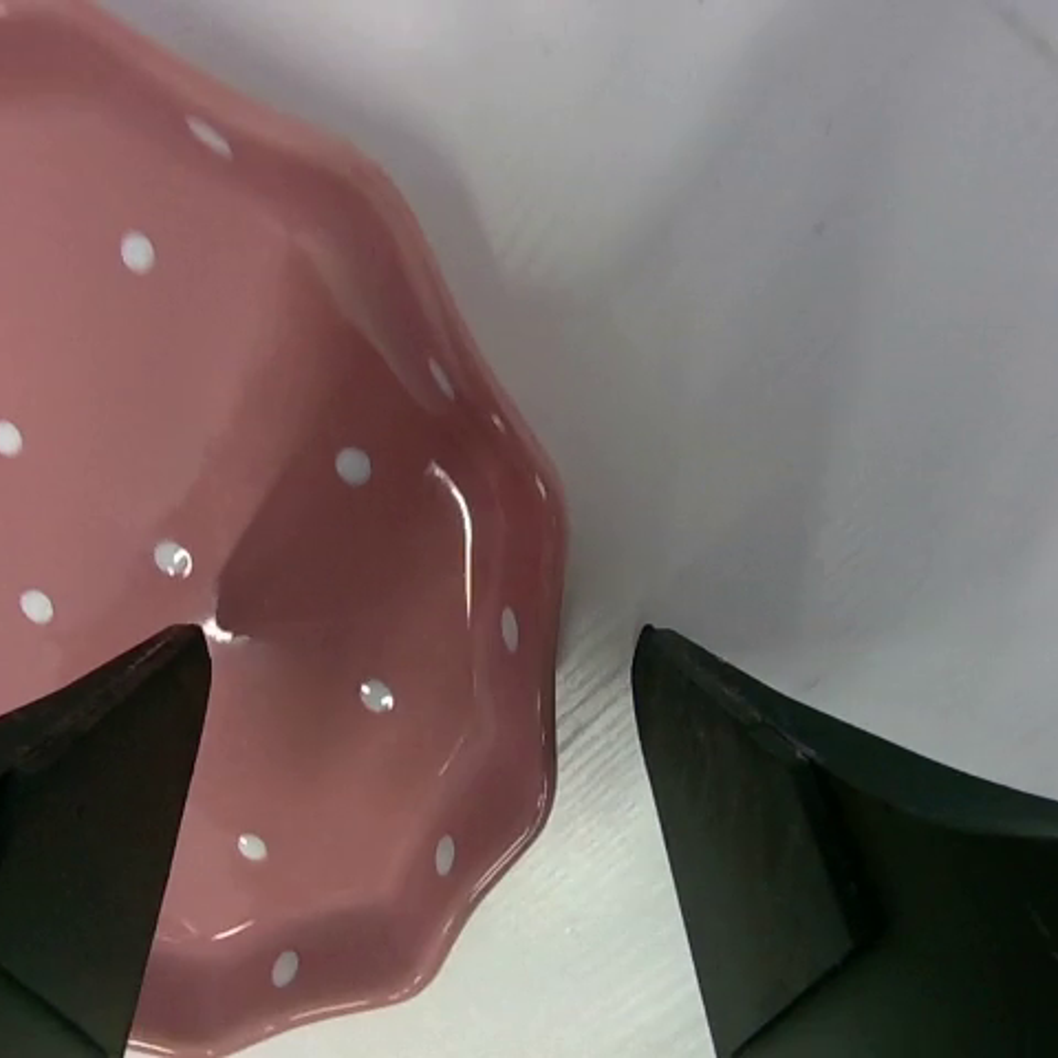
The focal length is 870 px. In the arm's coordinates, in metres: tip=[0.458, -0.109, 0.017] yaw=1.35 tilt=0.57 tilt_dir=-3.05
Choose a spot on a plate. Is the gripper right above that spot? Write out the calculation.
Plate: pixel (98, 358)
Spot straight below the gripper: (421, 635)
Error right in the image ≈ -0.055 m
Error up in the image ≈ 0.048 m
Image right, in the arm's axes = (cos(yaw), sin(yaw)) = (cos(1.35), sin(1.35)) = (0.219, 0.976)
Image up, in the arm's axes = (-sin(yaw), cos(yaw)) = (-0.976, 0.219)
Move = error right × image right + error up × image up = -0.055 × (0.219, 0.976) + 0.048 × (-0.976, 0.219) = (-0.059, -0.043) m
Target = tip + move = (0.458, -0.109) + (-0.059, -0.043) = (0.399, -0.152) m
Distance to move = √((-0.059)² + (-0.043)²) = 0.073 m
Lined up (within 0.02 m)? 0.073 ≥ 0.02, so no
